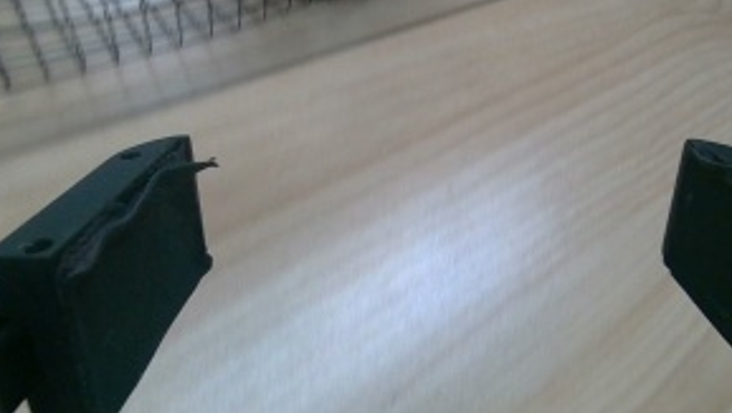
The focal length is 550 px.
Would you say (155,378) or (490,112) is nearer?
(155,378)

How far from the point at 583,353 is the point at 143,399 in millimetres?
134

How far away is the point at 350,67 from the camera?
9.73 inches

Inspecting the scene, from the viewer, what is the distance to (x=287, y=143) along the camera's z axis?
218 millimetres

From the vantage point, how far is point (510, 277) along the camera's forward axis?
0.630ft

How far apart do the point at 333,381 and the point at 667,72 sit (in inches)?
9.06

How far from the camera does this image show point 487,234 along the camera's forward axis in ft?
0.66

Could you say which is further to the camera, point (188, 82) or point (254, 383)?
point (188, 82)

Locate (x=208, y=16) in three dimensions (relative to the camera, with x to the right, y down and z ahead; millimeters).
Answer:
(-73, -89, 257)

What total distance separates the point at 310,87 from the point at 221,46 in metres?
0.05

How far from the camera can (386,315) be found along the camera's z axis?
18.0 cm

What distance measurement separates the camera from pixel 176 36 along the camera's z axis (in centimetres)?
24.7

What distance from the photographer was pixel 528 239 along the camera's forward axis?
20.2cm

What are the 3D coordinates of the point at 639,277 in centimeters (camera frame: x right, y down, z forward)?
(10.0, 2.6, 19.7)

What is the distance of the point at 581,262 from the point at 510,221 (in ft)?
0.10

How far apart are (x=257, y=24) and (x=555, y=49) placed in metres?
0.15

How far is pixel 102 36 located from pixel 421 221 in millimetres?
162

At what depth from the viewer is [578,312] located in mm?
187

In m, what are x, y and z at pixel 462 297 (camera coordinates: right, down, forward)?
(0.033, 0.031, 0.186)

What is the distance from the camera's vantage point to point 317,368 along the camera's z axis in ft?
0.55

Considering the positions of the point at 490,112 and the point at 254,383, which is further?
the point at 490,112
